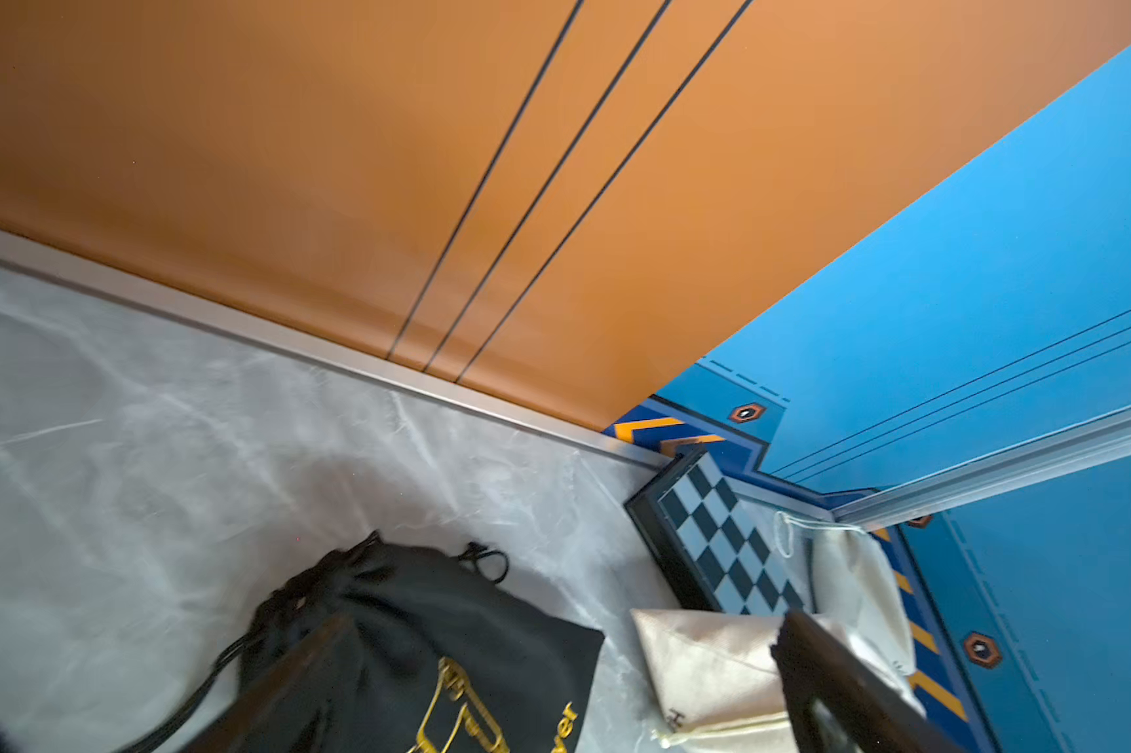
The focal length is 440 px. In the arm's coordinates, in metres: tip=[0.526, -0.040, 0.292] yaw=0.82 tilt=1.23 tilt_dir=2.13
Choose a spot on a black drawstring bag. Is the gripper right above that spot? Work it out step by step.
Black drawstring bag: at (472, 683)
Where the gripper would land: (307, 717)
Error right in the image ≈ 0.077 m
Error up in the image ≈ 0.016 m
Image right, in the arm's axes = (cos(yaw), sin(yaw)) = (cos(0.82), sin(0.82)) = (0.682, 0.731)
Image up, in the arm's axes = (-sin(yaw), cos(yaw)) = (-0.731, 0.682)
Move = error right × image right + error up × image up = 0.077 × (0.682, 0.731) + 0.016 × (-0.731, 0.682) = (0.041, 0.067) m
Goal = tip + move = (0.526, -0.040) + (0.041, 0.067) = (0.567, 0.027) m
Distance to move = √(0.041² + 0.067²) = 0.079 m
Lined up (within 0.02 m)? 0.079 ≥ 0.02, so no
